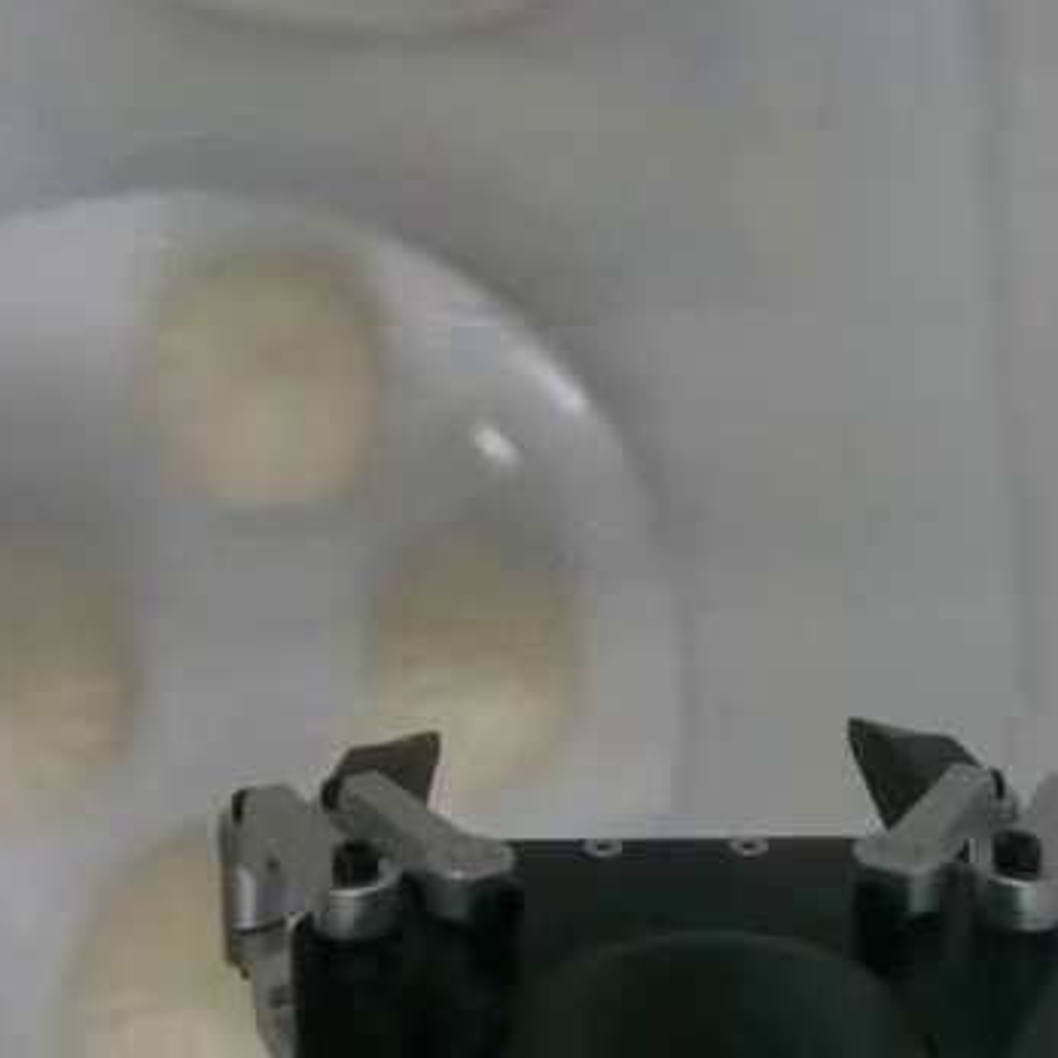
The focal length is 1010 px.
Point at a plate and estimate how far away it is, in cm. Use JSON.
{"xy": [611, 516], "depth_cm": 37.8}
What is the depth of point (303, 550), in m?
0.347
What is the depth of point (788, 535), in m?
0.436
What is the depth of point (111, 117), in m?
0.337
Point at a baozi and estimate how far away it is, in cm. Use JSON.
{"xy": [266, 379], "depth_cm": 34.2}
